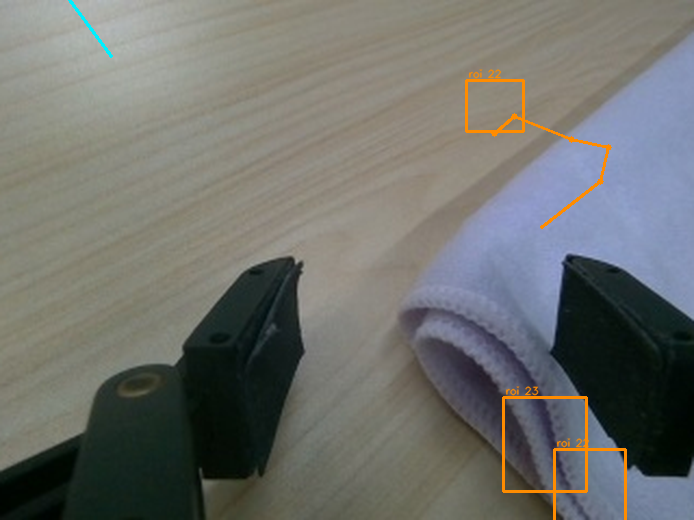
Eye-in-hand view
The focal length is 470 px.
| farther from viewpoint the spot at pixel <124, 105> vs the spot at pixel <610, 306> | spot at pixel <124, 105> |
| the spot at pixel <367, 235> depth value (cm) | 15 |
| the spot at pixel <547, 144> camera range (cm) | 18 |
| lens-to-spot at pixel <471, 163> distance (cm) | 17 |
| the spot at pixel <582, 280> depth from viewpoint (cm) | 9 |
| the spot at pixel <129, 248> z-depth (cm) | 13 |
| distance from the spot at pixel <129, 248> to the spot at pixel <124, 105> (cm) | 5 |
